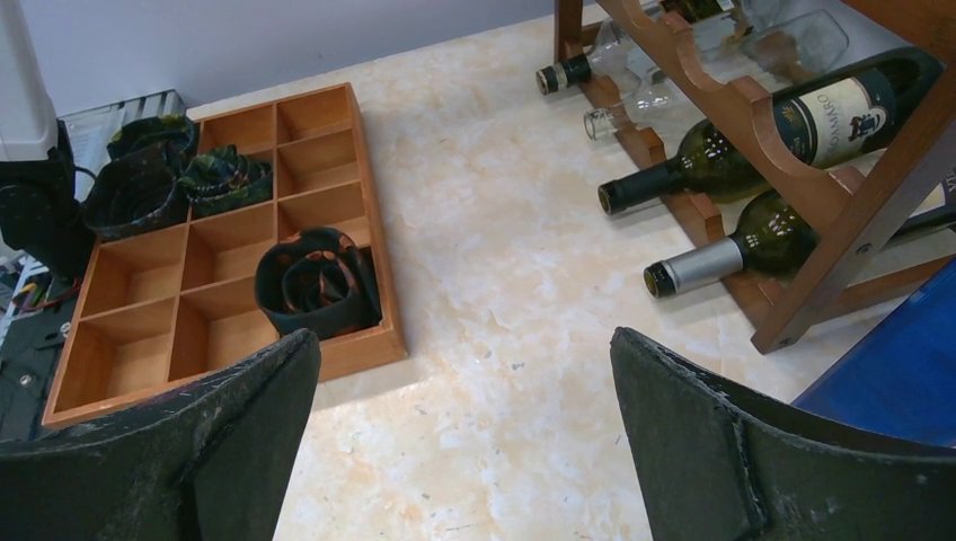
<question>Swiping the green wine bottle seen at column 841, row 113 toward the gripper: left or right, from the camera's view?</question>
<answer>left</answer>
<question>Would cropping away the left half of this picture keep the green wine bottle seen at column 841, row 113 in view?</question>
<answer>yes</answer>
